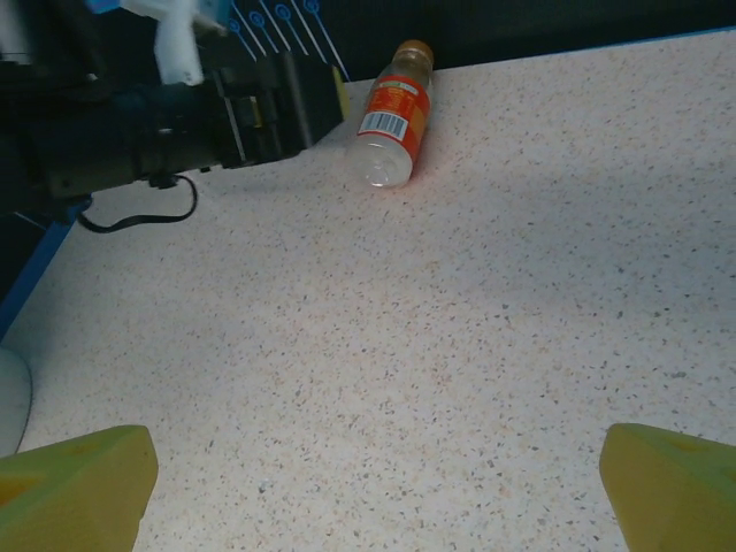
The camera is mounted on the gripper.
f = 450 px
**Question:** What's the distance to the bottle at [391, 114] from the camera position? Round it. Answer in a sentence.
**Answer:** The depth of the bottle at [391, 114] is 0.37 m.

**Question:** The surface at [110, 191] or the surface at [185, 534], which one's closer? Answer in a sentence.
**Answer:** Measured from the camera, the closer of the surface at [185, 534] and the surface at [110, 191] is the surface at [185, 534].

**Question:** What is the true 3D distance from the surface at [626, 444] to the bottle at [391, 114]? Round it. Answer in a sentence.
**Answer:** From the surface at [626, 444] to the bottle at [391, 114] it is 0.33 m.

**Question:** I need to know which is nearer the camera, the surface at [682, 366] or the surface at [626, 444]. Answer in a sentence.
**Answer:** Comparing the surface at [682, 366] with the surface at [626, 444], the nearer to the camera is the surface at [626, 444].

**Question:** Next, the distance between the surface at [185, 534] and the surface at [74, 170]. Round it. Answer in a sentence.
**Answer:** The distance from the surface at [185, 534] to the surface at [74, 170] is 0.27 m.

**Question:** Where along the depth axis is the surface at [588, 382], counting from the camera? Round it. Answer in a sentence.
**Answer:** Relative to the camera, the surface at [588, 382] sits at a depth of 0.27 m.

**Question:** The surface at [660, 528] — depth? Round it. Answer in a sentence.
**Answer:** The surface at [660, 528] has a depth from the camera of 0.08 m.

